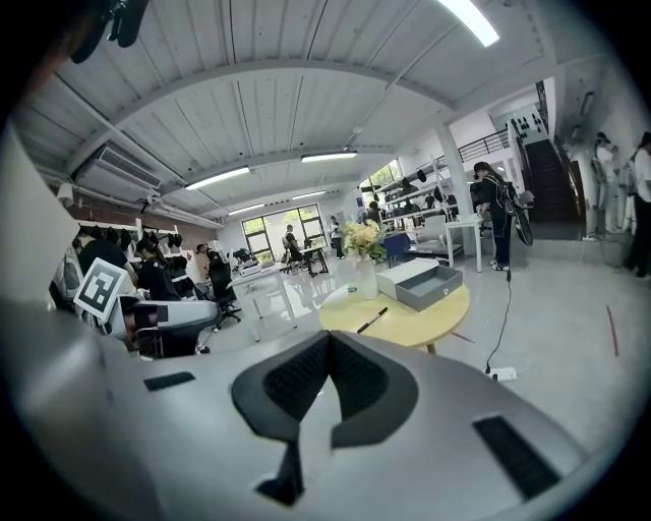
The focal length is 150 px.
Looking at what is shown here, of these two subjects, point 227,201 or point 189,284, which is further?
point 227,201

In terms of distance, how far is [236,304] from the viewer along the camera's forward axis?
2.934 metres

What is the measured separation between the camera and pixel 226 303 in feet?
7.467

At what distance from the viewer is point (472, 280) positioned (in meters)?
1.608

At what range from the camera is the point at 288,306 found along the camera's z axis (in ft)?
5.836

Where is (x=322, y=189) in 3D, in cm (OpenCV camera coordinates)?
(-26.3, -226.7, 500.9)

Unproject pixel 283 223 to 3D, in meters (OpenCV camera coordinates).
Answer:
(-1.532, -1.058, 4.792)

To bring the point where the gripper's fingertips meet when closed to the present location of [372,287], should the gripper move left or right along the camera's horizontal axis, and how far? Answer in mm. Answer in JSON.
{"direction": "right", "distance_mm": 174}

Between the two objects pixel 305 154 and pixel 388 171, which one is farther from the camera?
pixel 388 171

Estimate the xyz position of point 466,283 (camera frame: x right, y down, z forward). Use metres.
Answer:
(1.768, 0.358, 1.602)

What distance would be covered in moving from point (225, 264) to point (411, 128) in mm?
4685

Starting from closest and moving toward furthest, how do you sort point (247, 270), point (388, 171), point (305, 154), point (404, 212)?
point (247, 270) < point (305, 154) < point (404, 212) < point (388, 171)

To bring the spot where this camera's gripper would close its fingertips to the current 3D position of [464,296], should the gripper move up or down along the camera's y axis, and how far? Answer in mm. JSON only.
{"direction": "down", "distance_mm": 82}

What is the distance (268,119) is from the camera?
169.2cm

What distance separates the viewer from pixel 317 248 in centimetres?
396.9

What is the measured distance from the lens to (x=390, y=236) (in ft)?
9.811

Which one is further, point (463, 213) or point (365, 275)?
point (463, 213)

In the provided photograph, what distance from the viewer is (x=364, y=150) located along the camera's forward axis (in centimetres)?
319.1

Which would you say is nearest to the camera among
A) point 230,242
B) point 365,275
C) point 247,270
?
point 365,275

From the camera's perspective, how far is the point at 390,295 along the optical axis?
57.6cm

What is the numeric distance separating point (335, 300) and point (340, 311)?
0.110m

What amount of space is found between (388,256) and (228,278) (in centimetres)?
307.5

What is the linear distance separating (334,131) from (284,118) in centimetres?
101.6

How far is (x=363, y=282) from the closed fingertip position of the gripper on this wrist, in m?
0.506

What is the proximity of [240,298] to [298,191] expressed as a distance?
13.259 ft

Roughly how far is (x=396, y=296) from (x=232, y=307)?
3.381 meters

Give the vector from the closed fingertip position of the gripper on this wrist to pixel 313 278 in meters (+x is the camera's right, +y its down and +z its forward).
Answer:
(-0.423, 0.518, 3.773)
